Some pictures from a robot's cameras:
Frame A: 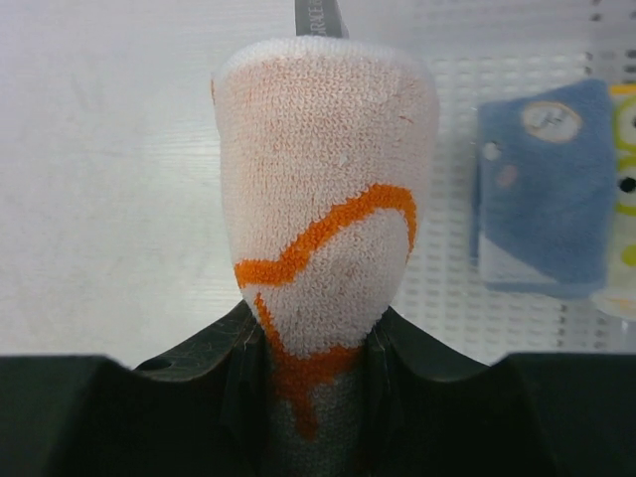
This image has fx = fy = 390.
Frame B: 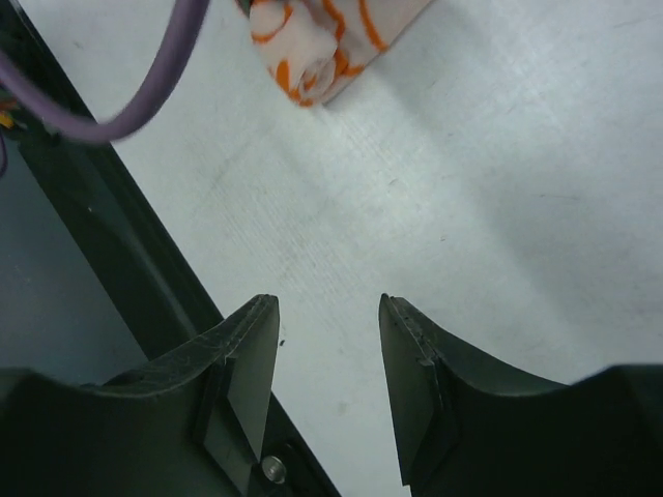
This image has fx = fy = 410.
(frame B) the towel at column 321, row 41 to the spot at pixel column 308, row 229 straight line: 0.139 metres
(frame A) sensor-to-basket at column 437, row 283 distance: 0.305 metres
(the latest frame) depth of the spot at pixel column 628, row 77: 0.224 metres
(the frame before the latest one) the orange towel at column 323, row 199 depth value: 0.091 metres
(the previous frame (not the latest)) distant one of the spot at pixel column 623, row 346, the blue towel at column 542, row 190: the spot at pixel column 623, row 346
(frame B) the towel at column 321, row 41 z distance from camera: 0.261 metres
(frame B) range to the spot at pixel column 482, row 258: 0.278 metres
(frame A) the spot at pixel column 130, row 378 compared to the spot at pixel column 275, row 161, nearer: the spot at pixel column 130, row 378
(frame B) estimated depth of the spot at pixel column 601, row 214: 0.242 metres
